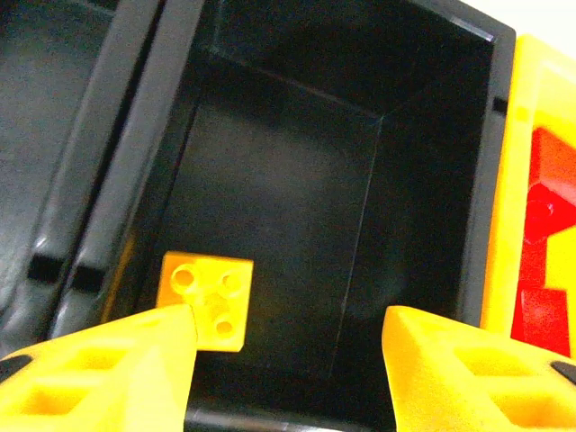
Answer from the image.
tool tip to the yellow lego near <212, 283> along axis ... 3 cm
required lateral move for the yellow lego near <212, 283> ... left
